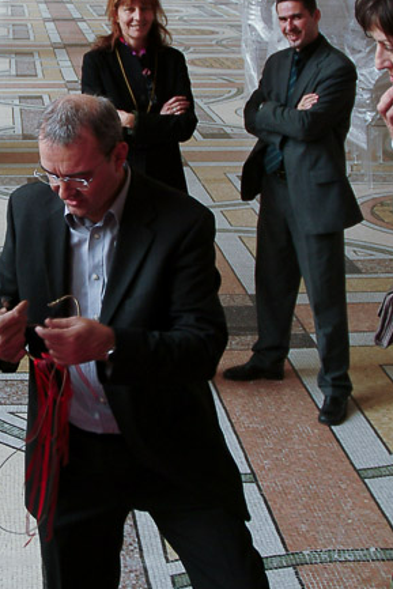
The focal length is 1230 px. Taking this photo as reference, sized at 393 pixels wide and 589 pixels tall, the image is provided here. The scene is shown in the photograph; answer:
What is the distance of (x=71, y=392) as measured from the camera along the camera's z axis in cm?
270

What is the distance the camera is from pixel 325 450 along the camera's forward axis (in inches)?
186

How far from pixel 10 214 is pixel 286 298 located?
2614 millimetres

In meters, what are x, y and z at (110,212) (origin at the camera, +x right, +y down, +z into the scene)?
(-0.19, -0.18, 2.70)

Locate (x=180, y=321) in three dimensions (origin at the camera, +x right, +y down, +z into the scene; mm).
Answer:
(-36, 58, 2684)

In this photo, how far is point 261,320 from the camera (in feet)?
17.6

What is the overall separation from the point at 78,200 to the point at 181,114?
2480mm

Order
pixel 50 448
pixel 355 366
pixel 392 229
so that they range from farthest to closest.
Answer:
pixel 392 229 → pixel 355 366 → pixel 50 448

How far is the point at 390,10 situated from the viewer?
90.9 inches

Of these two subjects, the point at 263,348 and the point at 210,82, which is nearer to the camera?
the point at 263,348

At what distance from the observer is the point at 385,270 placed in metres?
7.07

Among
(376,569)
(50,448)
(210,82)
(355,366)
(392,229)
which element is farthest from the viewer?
(210,82)

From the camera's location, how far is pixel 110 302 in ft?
8.79

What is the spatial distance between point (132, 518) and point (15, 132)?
7.08 m

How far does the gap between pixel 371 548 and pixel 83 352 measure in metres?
1.85

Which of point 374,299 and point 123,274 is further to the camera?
point 374,299

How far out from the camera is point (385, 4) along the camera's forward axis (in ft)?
7.60

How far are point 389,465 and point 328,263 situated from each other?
84 centimetres

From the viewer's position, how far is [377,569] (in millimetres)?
3870

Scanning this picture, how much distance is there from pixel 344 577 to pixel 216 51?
45.9 feet

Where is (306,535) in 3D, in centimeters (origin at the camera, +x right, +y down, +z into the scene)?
(35, 77, 406)

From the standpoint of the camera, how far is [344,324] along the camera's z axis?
502cm

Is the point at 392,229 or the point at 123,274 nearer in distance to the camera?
the point at 123,274
